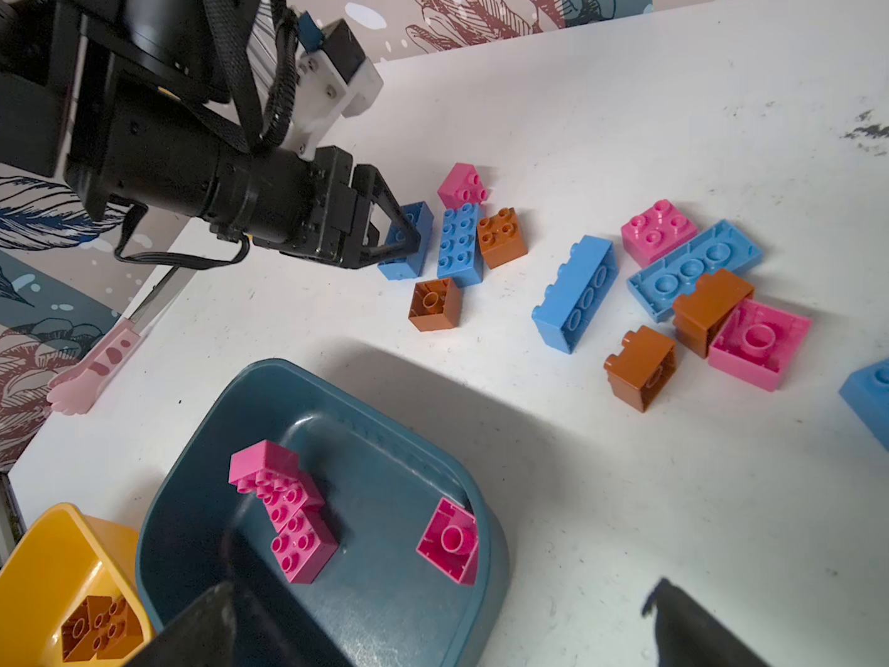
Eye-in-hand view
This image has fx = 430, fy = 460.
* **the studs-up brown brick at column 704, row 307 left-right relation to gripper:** right
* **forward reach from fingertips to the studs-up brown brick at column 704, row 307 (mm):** 145
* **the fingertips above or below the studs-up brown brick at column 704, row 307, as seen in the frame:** below
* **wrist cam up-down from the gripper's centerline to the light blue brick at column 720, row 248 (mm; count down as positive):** -32
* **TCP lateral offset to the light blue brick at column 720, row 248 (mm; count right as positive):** 165
